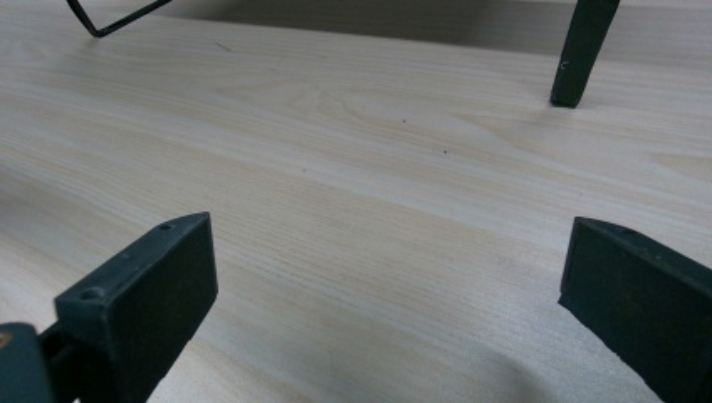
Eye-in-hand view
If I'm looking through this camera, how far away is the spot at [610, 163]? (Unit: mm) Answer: The camera is 210 mm from the spot at [610, 163].
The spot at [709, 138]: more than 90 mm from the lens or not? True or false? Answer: true
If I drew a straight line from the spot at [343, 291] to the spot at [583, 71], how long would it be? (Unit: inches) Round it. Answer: Estimated: 8 in.
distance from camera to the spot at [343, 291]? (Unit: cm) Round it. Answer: Approximately 18 cm.
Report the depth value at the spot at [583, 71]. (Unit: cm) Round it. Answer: The depth is 24 cm.
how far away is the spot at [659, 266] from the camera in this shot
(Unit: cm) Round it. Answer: About 7 cm from the camera.
